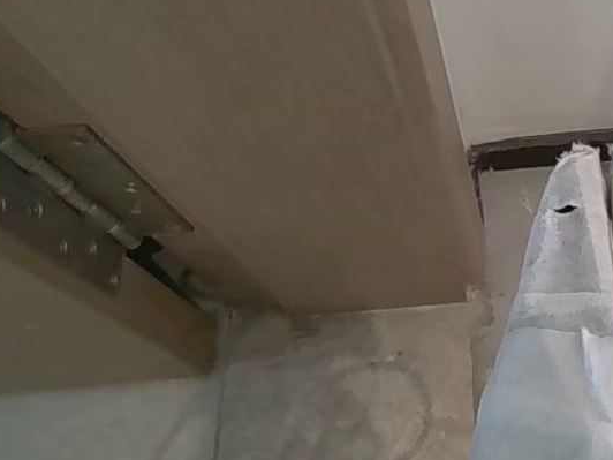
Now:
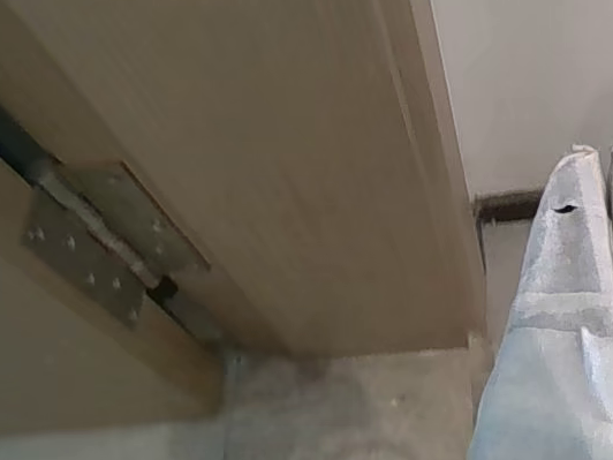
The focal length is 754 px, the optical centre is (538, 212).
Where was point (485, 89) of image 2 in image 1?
[481, 32]
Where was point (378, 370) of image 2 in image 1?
[374, 325]
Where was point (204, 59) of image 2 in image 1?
[164, 16]
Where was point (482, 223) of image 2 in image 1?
[478, 171]
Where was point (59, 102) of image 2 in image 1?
[9, 62]
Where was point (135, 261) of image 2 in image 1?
[111, 223]
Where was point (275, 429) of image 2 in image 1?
[271, 386]
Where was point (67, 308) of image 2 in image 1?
[40, 278]
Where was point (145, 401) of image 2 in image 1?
[134, 362]
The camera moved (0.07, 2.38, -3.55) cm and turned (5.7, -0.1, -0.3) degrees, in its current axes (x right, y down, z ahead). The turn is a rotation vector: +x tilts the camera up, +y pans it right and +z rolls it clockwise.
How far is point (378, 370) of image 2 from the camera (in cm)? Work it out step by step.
In image 1: (374, 325)
Lens distortion: small
Without the rotation = (374, 325) rotated by (-5.7, 0.1, 0.3) degrees = (371, 402)
Disparity in y = 402 − 370 = 32 px
Pixels from centre = 402 − 212 = 190 px
Depth = (focal length × move down − pixels from centre × move ahead) ÷ disparity = (754 × 2.38 − 190 × (-3.55)) ÷ 32 = (1794.52 − (-674.5)) ÷ 32 = 2469.02 ÷ 32 = 77.2 cm
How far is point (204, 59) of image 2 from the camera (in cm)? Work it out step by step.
In image 1: (164, 16)
Lens distortion: small
Without the rotation = (164, 16) rotated by (-5.7, 0.1, 0.3) degrees = (174, 93)
Disparity in y = 93 − 59 = 34 px
Pixels from centre = 93 − 212 = -119 px
Depth = (focal length × move down − pixels from centre × move ahead) ÷ disparity = (754 × 2.38 − (-119) × (-3.55)) ÷ 34 = (1794.52 − 422.45) ÷ 34 = 1372.07 ÷ 34 = 40.4 cm
